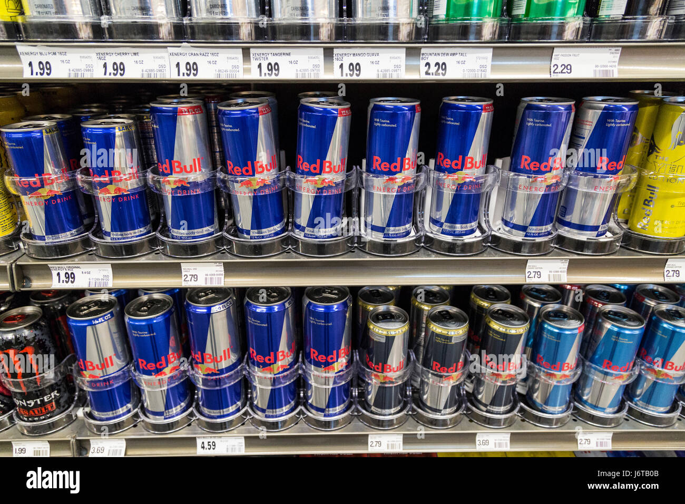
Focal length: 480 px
Nearer to camera: the can lid located at [91, 307], or the white price tag located at [56, 61]?
Going with the white price tag.
how far between the spot at [683, 336] and the clear plastic can holder located at [465, 211]
Somewhere around 27.4 centimeters.
the depth at the clear plastic can holder located at [465, 211]?
The depth is 48.1 centimeters.
distance from camera to the blue and silver red bull can located at [392, 165]?
Roughly 46.1 centimeters.
What's the length of the vector from the blue and silver red bull can located at [392, 165] to the can lid located at [91, 307]?
Just about 34.7 centimeters.
